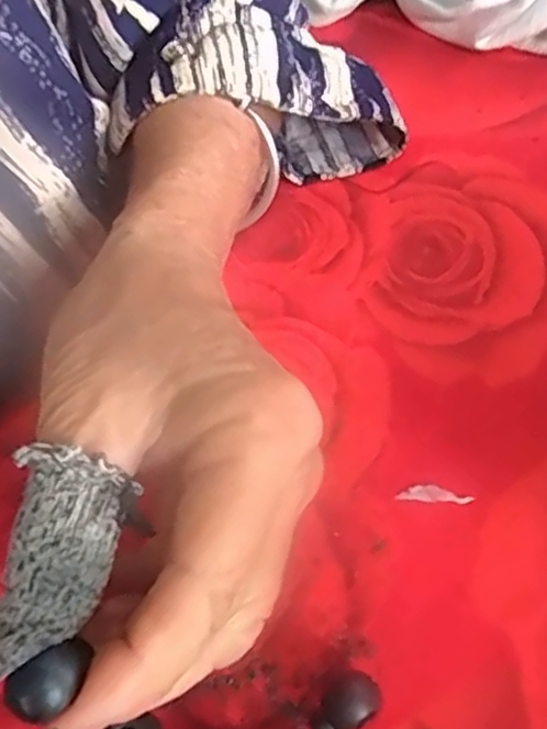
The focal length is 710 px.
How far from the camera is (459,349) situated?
9.65 inches

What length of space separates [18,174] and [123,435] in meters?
0.106

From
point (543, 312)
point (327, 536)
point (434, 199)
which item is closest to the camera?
point (327, 536)

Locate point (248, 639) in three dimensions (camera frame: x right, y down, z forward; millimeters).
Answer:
(-5, 65, 163)

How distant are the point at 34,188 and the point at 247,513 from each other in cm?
13.5

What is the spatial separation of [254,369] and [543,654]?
0.111 meters

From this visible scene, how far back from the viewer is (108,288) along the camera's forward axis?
0.185 meters

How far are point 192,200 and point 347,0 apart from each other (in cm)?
18.9

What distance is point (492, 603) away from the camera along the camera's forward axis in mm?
192

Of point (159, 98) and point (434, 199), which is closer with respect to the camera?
point (159, 98)

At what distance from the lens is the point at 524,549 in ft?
0.655

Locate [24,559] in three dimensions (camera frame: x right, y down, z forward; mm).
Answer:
(-50, 41, 150)

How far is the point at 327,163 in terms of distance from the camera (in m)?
0.301

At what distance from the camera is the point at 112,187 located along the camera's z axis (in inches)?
10.87

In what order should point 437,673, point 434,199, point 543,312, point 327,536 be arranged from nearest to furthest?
point 437,673
point 327,536
point 543,312
point 434,199

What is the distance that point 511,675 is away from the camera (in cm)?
18.0

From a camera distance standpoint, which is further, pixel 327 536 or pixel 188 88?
pixel 188 88

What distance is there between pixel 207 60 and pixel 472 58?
13.8cm

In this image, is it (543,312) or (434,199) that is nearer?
(543,312)

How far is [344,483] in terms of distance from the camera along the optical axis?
223 mm

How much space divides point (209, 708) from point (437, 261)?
0.173 metres

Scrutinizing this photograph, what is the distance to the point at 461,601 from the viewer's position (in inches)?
7.64

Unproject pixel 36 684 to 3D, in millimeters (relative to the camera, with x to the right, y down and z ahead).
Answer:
(-46, 63, 141)
